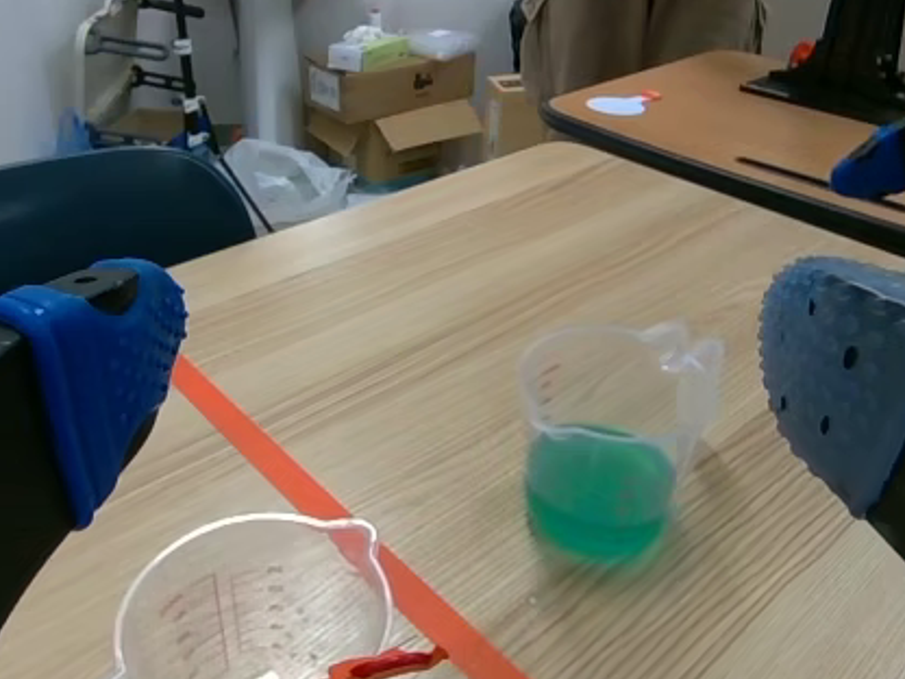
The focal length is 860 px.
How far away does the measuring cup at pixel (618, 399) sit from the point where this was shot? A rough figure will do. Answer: The depth is 44 cm.
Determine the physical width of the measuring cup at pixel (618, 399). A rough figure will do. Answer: Approximately 8 cm.
